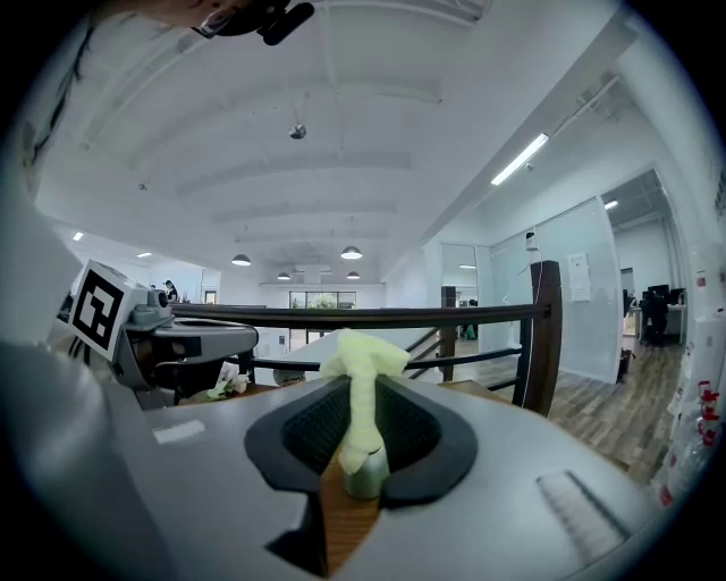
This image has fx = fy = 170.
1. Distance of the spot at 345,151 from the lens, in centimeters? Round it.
approx. 269 cm
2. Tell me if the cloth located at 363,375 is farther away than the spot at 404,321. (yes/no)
no
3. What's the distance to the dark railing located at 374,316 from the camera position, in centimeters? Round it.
approx. 69 cm
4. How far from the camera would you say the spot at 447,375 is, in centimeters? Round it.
approx. 208 cm
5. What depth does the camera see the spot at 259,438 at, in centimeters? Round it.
approx. 4 cm
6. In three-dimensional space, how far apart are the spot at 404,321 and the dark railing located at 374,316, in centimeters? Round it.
approx. 13 cm
